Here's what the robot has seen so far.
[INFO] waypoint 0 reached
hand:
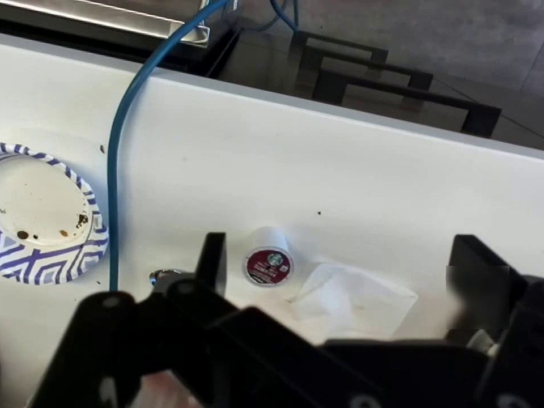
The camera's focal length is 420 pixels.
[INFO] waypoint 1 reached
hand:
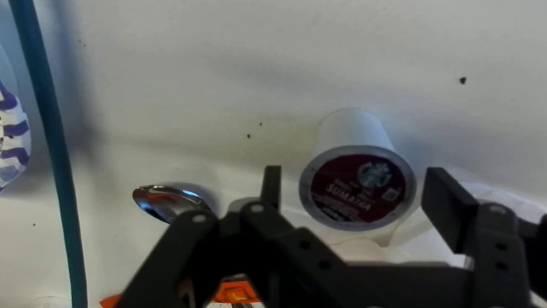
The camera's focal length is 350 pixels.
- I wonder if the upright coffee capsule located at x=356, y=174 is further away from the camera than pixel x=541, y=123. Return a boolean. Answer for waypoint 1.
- false
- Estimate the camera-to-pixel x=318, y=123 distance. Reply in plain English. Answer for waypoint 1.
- 18.5 centimetres.
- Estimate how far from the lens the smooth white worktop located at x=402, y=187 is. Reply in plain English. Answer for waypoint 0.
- Looks like 40.0 centimetres.
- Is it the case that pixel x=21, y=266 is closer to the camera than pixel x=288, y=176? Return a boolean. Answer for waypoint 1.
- false
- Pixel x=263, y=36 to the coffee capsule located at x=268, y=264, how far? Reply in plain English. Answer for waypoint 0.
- Just about 81.5 centimetres.
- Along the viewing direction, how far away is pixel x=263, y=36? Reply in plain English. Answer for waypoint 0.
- I'd say 104.6 centimetres.
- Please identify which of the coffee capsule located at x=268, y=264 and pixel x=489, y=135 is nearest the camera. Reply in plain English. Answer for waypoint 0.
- That's the coffee capsule located at x=268, y=264.
